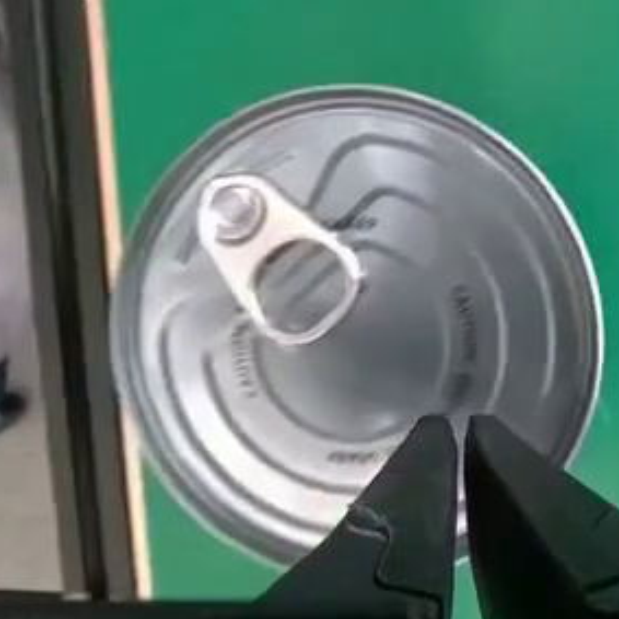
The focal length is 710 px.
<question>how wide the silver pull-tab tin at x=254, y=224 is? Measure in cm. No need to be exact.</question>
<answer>2</answer>
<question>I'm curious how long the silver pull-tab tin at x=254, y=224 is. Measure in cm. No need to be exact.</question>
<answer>3</answer>
